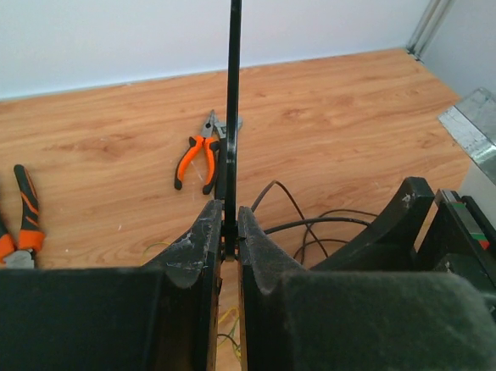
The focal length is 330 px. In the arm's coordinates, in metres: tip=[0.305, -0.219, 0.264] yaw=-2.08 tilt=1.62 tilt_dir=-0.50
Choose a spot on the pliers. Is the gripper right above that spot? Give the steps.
Pliers: at (18, 257)
Where the gripper would land: (214, 354)
Error right in the image ≈ -0.221 m
Error up in the image ≈ 0.080 m
Image right, in the arm's axes = (cos(yaw), sin(yaw)) = (cos(-2.08), sin(-2.08)) = (-0.487, -0.873)
Image up, in the arm's axes = (-sin(yaw), cos(yaw)) = (0.873, -0.487)
Move = error right * image right + error up * image up = -0.221 * (-0.487, -0.873) + 0.080 * (0.873, -0.487) = (0.177, 0.154) m
New position = tip + move = (0.305, -0.219) + (0.177, 0.154) = (0.482, -0.065) m
Distance to move = sqrt(0.177^2 + 0.154^2) = 0.235 m
Lined up (within 0.02 m)? 0.235 >= 0.02, so no
